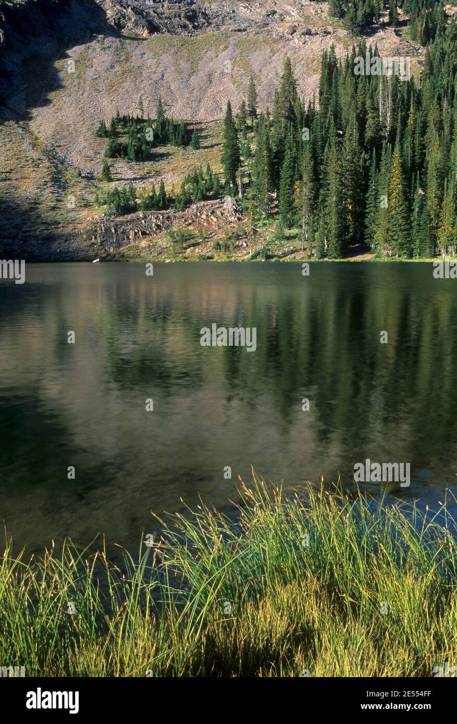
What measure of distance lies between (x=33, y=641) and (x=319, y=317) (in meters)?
30.8

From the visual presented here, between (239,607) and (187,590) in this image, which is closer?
(239,607)

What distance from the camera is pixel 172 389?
18.9m

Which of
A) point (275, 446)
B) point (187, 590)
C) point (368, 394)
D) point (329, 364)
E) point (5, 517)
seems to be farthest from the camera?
point (329, 364)

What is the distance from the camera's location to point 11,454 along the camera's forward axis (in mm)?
13141

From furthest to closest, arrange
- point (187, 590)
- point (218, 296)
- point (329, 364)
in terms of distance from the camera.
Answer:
1. point (218, 296)
2. point (329, 364)
3. point (187, 590)

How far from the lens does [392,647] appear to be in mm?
4832

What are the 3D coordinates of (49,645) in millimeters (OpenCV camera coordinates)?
(-1540, 2438, 4949)

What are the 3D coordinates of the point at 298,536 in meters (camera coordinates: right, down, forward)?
(0.81, 2.01, 6.62)

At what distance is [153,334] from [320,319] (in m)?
10.4

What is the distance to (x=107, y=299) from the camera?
1795 inches

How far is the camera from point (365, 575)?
5895mm

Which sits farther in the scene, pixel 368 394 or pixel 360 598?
pixel 368 394

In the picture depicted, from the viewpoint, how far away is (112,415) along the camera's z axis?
16.2 metres

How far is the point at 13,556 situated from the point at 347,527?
5.08 m

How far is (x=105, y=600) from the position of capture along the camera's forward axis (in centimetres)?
720

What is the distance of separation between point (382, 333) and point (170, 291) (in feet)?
88.3

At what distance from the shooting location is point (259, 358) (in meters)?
23.7

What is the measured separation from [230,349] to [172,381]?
615 cm

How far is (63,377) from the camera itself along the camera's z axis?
804 inches

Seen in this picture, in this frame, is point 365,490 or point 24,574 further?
point 365,490
